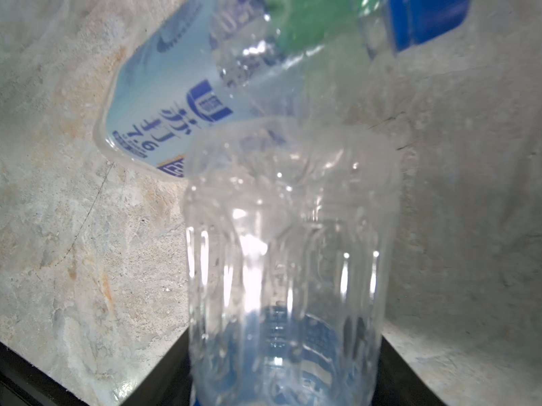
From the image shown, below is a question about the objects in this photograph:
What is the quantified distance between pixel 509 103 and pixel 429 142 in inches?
1.58

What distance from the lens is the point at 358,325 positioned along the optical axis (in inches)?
4.50

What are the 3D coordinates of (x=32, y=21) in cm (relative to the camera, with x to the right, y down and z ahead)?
(-23.5, -16.8, 23.2)

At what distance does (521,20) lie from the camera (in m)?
0.111

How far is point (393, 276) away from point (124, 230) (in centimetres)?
20.2

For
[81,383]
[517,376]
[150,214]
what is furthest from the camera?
[81,383]

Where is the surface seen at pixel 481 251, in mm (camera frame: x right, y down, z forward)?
(110, 24, 117)

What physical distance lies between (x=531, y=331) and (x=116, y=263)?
0.273m

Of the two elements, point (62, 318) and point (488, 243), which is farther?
point (62, 318)

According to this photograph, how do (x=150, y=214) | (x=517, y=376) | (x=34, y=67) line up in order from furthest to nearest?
(x=34, y=67) → (x=150, y=214) → (x=517, y=376)

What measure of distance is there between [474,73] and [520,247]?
8.8 centimetres

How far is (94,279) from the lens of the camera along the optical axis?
205 millimetres

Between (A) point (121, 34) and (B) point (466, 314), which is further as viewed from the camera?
(A) point (121, 34)

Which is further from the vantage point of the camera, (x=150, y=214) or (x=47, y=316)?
(x=47, y=316)

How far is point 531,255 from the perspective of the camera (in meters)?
0.110

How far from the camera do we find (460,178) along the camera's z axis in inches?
4.71

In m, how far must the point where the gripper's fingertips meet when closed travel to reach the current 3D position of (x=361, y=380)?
0.034

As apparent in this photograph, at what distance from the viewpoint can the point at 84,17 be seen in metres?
0.210

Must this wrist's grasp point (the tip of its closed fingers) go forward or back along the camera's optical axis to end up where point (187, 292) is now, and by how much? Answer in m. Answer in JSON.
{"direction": "forward", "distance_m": 0.078}

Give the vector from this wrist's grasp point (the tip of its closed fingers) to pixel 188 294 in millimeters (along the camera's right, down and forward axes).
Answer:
(-62, 14, 76)

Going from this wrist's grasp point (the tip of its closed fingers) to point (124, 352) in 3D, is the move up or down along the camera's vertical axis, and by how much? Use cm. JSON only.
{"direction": "down", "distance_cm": 6.5}

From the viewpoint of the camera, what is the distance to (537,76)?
109mm

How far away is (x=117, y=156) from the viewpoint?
0.647 ft

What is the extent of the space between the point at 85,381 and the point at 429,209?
0.979 ft

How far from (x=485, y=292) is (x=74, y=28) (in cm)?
36.5

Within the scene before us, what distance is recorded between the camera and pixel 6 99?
0.244 meters

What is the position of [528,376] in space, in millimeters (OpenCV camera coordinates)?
(129, 81, 111)
